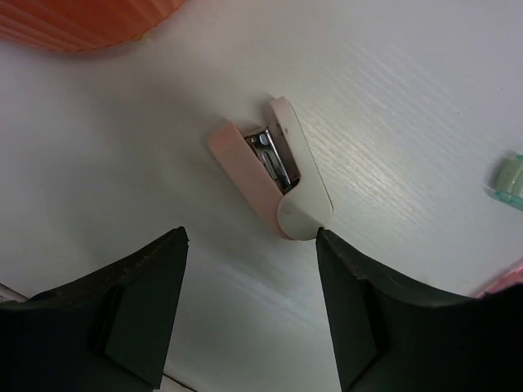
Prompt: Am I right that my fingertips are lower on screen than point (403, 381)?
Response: No.

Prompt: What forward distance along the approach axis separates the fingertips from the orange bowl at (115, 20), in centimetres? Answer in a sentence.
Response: In the pointing direction, the distance still to close between the jaws and the orange bowl at (115, 20) is 3.6 cm.

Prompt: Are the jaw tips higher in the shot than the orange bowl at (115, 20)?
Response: No.

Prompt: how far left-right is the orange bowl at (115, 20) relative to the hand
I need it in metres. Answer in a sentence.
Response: Lining my fingers up with the orange bowl at (115, 20) takes a sideways move of 0.045 m left.

